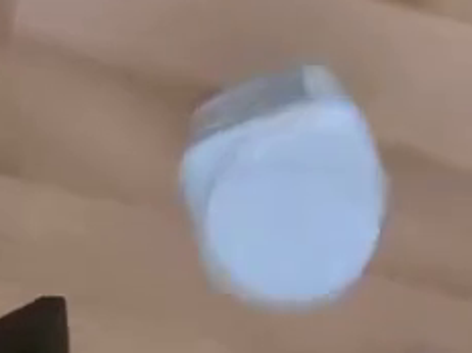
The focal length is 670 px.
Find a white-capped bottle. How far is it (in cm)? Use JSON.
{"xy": [282, 205], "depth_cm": 14.6}
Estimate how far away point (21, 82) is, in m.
0.220
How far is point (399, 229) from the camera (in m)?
0.235
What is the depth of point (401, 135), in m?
0.222
